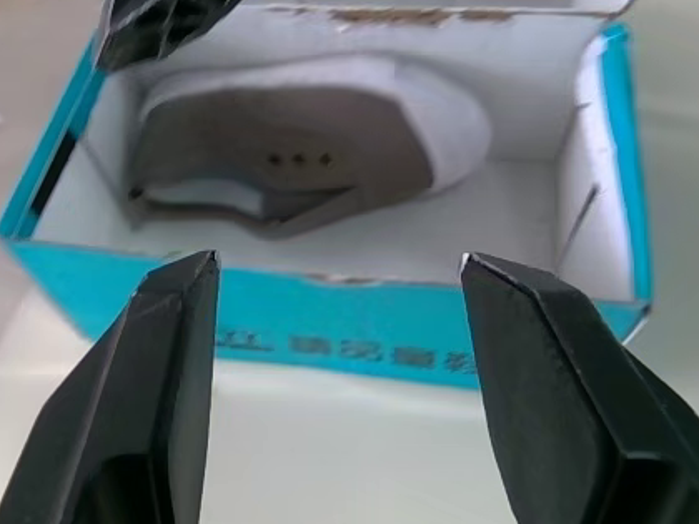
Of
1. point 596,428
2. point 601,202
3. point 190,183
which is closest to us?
point 596,428

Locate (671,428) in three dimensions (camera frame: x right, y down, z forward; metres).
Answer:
(0.031, 0.016, 0.067)

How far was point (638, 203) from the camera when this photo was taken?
0.684 ft

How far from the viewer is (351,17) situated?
10.33 inches

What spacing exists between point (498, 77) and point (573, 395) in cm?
22.4

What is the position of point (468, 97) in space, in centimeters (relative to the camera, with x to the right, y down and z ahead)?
(4.8, -6.7, 26.9)

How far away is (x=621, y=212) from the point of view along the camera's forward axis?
0.21 metres

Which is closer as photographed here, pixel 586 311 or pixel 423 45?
pixel 586 311

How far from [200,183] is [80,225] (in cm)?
5.4

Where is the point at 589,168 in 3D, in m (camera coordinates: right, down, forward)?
(0.083, -0.033, 0.234)

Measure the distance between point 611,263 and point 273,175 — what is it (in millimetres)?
135

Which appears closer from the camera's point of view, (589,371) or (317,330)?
(589,371)

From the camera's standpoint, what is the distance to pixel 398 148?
0.856ft

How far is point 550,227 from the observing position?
290mm

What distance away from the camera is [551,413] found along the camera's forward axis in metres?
0.07

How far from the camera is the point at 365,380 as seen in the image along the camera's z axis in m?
0.27

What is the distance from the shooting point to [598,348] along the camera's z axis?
0.07 m

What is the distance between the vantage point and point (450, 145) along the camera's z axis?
0.27 meters

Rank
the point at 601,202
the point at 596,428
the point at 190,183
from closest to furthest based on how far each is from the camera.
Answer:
the point at 596,428
the point at 601,202
the point at 190,183

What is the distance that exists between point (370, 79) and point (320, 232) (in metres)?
0.07

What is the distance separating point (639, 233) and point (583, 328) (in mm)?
141

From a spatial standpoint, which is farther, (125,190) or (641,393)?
(125,190)

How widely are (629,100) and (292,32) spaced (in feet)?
0.44
